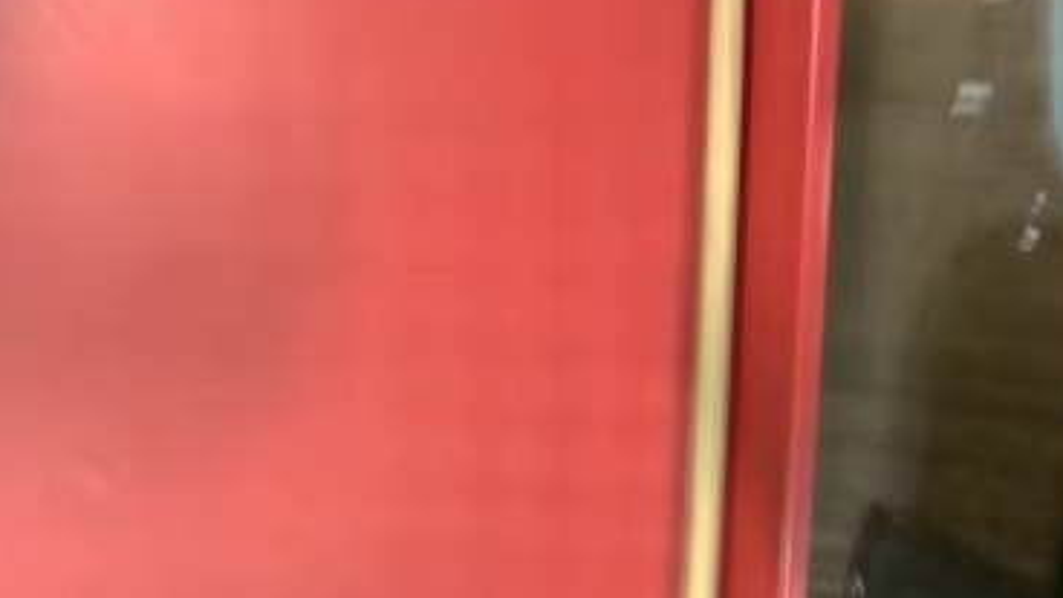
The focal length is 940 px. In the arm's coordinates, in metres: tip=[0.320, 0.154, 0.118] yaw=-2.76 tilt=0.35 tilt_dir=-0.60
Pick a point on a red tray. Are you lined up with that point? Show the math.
Red tray: at (160, 4)
Going straight down, the gripper lands at: (509, 282)
Gap right in the picture ~ -0.086 m
Gap up in the picture ~ 0.064 m
Picture right, in the arm's axes = (cos(yaw), sin(yaw)) = (cos(-2.76), sin(-2.76)) = (-0.928, -0.372)
Picture up, in the arm's axes = (-sin(yaw), cos(yaw)) = (0.372, -0.928)
Move = gap right * picture right + gap up * picture up = -0.086 * (-0.928, -0.372) + 0.064 * (0.372, -0.928) = (0.104, -0.027) m
Goal = tip + move = (0.320, 0.154) + (0.104, -0.027) = (0.424, 0.127) m
Length of the move = sqrt(0.104**2 + (-0.027)**2) = 0.107 m
Lined up (within 0.02 m)? 0.107 >= 0.02, so no
